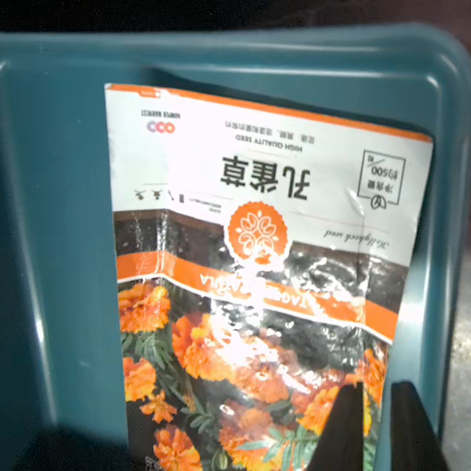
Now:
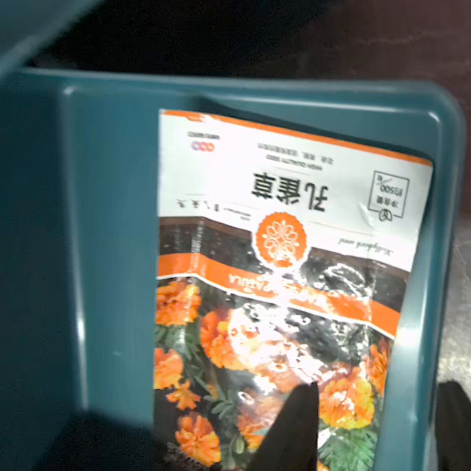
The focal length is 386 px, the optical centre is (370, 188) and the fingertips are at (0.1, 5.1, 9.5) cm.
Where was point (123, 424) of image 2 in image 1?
[97, 439]
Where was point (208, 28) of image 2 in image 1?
out of view
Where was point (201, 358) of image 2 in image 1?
[175, 367]
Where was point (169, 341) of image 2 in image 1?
[138, 350]
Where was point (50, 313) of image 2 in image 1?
[3, 321]
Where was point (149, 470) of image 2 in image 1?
out of view
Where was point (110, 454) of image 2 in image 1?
out of view
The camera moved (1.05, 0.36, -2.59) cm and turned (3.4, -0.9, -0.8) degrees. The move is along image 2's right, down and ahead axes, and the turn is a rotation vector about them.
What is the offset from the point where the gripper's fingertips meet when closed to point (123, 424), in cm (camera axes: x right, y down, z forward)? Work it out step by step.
In image 1: (97, 439)
Lens distortion: small
Corrected for the turn = (97, 439) rotated by (-3.4, 0.9, 0.8) degrees = (91, 466)
Shift in y = 466 - 424 = 42 px
Pixels from centre = 466 - 188 = 278 px
Depth = (focal length * move down - pixels from centre * move ahead) / shift = (386 * 0.36 - 278 * (-2.59)) / 42 = (138.96 - (-720.02)) / 42 = 858.98 / 42 = 20.5 cm
Right of the camera ~ -13.2 cm
Down from the camera ~ 11.7 cm
Offset = (right, down, depth) - fingertips = (-13.2, 11.7, 20.5) - (0.1, 5.1, 9.5) = (-13.3, 6.6, 11.0) cm
If I closed now, would that point be between the fingertips? no
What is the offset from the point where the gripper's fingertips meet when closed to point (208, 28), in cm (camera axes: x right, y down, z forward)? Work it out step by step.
In image 1: out of view, so can't triangulate
Estimated depth ~ 16.7 cm
Right of the camera ~ -7.0 cm
Down from the camera ~ -6.4 cm
Offset = (right, down, depth) - fingertips = (-7.0, -6.4, 16.7) - (0.1, 5.1, 9.5) = (-7.1, -11.5, 7.2) cm
If I closed now, would that point be between the fingertips? no
